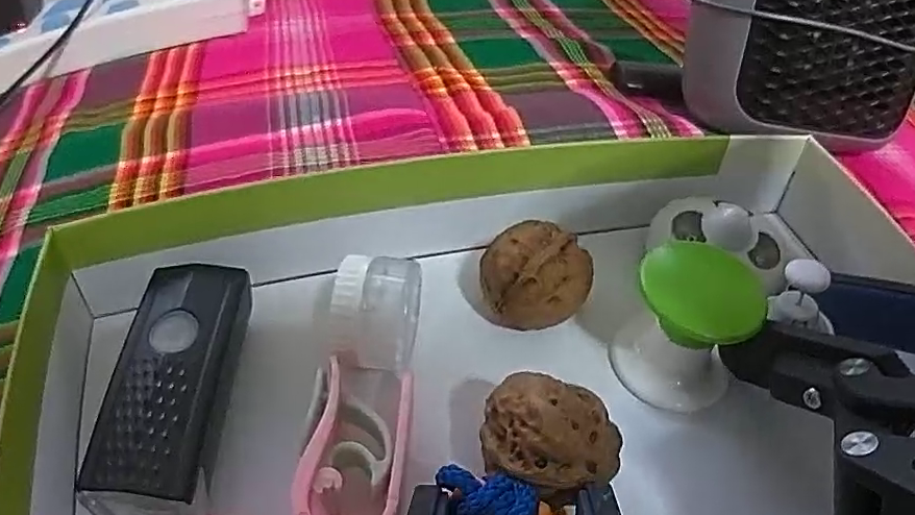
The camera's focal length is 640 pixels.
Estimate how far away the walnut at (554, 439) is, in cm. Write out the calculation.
True size ≈ 3.1 cm
Edges: (484, 402), (617, 472)
Apparent size = √((617 − 484)² + (472 − 402)²) = 150 px
Depth = focal length × true size ÷ apparent size = 640 × 3.1 ÷ 150 = 13.2 cm
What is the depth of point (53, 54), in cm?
25.4
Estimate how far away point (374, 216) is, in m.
0.17
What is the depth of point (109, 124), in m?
0.23
